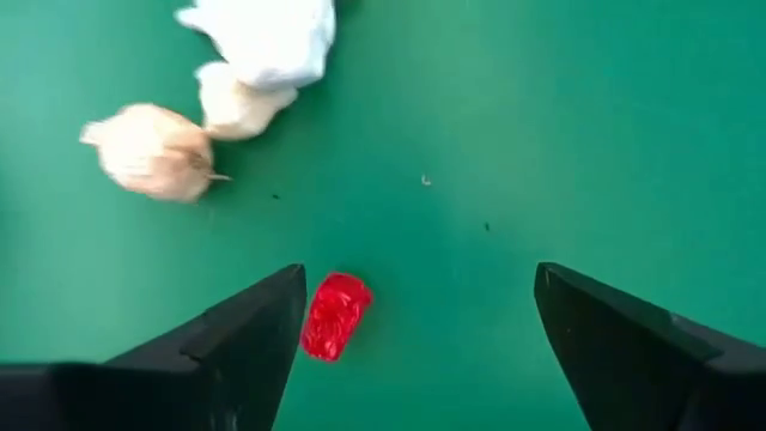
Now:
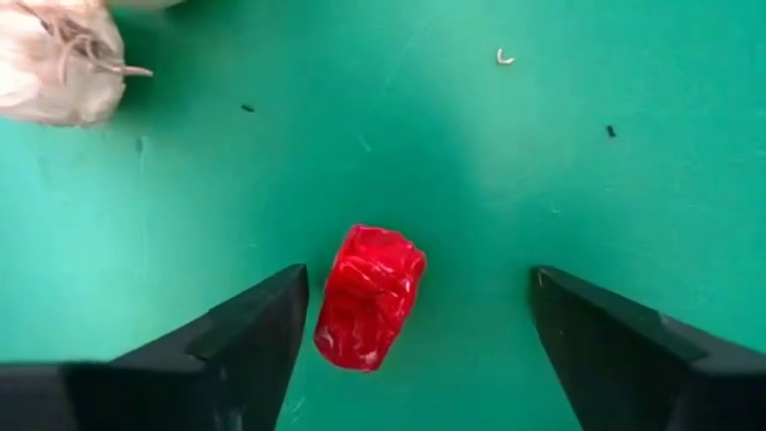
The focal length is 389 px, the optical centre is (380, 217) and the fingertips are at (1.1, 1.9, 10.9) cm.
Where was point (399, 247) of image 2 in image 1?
[356, 286]
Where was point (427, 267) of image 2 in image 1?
[374, 300]
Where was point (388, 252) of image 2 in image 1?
[349, 288]
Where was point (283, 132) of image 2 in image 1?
[294, 211]
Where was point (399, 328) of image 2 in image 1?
[351, 333]
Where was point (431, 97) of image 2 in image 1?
[383, 199]
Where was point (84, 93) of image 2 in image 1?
[189, 186]
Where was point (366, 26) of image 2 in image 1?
[350, 157]
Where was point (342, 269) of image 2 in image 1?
[320, 296]
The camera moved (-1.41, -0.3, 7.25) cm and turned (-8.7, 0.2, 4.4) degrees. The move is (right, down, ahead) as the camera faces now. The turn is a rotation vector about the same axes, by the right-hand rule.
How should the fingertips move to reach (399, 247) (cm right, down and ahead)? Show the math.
Same point in image 1: (356, 286)
Lens distortion: small
Corrected for the turn = (356, 286) rotated by (8.7, -0.2, -4.4) degrees = (358, 228)
Shift in x = 358 - 399 = -41 px
Pixels from centre = 358 - 380 = -22 px
Depth = (focal length × move right - pixels from centre × move ahead) / shift = (389 × (-1.41) - (-22) × 7.25) / (-41) = (-548.49 - (-159.5)) / (-41) = -388.99 / (-41) = 9.5 cm
Right of the camera = (x - centre x) × depth / focal length = (399 - 380) × 9.5 / 389 = 0.5 cm
Down from the camera = (y - centre y) × depth / focal length = (247 - 217) × 9.5 / 389 = 0.7 cm
From the fingertips = (right, down, depth) - fingertips = (0.5, 0.7, 9.5) - (1.1, 1.9, 10.9) = (-0.6, -1.2, -1.4) cm
Between the fingers? maybe
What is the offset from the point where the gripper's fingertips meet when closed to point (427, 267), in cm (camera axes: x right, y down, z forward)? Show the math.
Same point in image 1: (374, 300)
Lens distortion: small
Corrected for the turn = (374, 300) rotated by (8.7, -0.2, -4.4) degrees = (377, 240)
Shift in x = 377 - 427 = -50 px
Pixels from centre = 377 - 380 = -3 px
Depth = (focal length × move right - pixels from centre × move ahead) / shift = (389 × (-1.41) - (-3) × 7.25) / (-50) = (-548.49 - (-21.75)) / (-50) = -526.74 / (-50) = 10.5 cm
Right of the camera = (x - centre x) × depth / focal length = (427 - 380) × 10.5 / 389 = 1.3 cm
Down from the camera = (y - centre y) × depth / focal length = (267 - 217) × 10.5 / 389 = 1.3 cm
From the fingertips = (right, down, depth) - fingertips = (1.3, 1.3, 10.5) - (1.1, 1.9, 10.9) = (0.2, -0.6, -0.4) cm
Between the fingers? yes
